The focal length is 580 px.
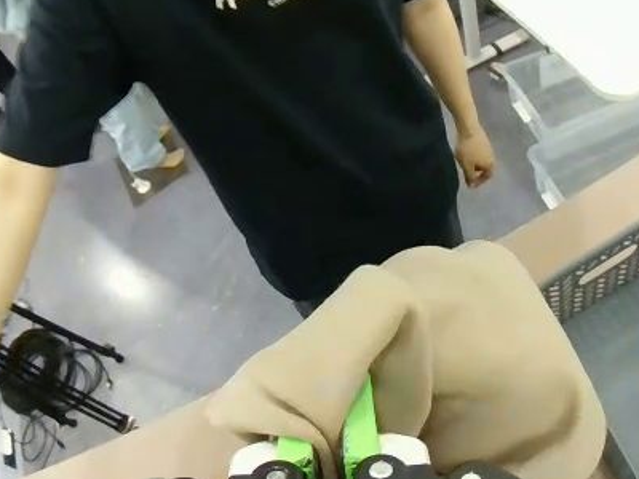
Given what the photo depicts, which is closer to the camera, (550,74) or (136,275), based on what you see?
(550,74)

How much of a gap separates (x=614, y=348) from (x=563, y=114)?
1421 millimetres

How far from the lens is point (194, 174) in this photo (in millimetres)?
2318

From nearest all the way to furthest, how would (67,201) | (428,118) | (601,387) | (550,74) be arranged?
(601,387) < (428,118) < (550,74) < (67,201)

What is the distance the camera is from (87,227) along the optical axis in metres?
2.376

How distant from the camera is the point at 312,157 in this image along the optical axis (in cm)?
66.2

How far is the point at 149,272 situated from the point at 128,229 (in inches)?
10.78

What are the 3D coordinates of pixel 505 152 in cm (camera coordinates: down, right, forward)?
(-29.0, 62.6, 185.9)

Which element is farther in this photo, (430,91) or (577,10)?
(577,10)

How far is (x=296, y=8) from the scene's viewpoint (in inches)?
21.23

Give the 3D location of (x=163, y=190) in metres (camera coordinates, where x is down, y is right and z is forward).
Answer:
(-0.201, -0.645, 2.333)

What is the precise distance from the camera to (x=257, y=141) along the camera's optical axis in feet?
2.076

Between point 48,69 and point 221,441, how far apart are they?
0.503 meters

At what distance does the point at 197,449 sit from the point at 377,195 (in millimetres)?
413

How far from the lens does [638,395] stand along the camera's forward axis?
0.578 metres

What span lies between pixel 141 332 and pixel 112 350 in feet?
0.431

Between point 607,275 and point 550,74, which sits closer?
point 607,275

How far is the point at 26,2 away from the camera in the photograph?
152.4 centimetres

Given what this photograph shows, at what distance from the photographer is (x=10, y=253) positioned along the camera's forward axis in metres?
0.504

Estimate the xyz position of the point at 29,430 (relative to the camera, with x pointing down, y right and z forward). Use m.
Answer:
(0.717, -1.073, 1.883)

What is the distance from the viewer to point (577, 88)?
1877 mm

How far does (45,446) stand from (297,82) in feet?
5.931

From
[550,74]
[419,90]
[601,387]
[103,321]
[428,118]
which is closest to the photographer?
[601,387]
